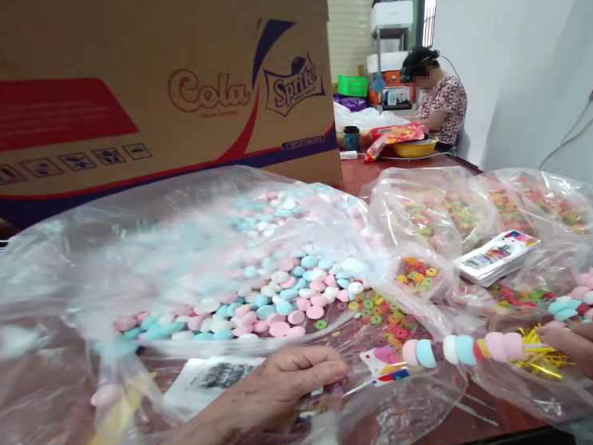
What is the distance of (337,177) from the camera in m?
0.862

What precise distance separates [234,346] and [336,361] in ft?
0.593

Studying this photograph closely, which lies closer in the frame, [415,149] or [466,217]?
[466,217]

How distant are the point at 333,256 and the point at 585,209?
0.489 metres

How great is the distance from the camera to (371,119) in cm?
158.1

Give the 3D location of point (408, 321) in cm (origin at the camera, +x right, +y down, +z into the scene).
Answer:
(15.1, 18.4, 30.6)

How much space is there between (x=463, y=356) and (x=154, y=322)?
1.335ft

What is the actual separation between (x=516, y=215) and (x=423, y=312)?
359 millimetres

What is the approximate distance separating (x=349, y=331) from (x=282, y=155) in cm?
59.1

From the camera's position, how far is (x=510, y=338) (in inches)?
5.30

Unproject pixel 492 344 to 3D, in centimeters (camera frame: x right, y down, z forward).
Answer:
(14.2, 12.0, 14.0)

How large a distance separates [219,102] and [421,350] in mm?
645

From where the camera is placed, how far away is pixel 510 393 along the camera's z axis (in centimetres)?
18.4

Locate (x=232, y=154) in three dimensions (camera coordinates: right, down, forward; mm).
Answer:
(-123, -190, 642)

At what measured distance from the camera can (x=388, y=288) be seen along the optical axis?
327 millimetres

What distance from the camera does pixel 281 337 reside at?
0.342m

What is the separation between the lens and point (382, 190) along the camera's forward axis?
0.456 meters

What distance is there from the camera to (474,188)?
45.7 centimetres

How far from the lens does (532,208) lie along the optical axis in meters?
0.372
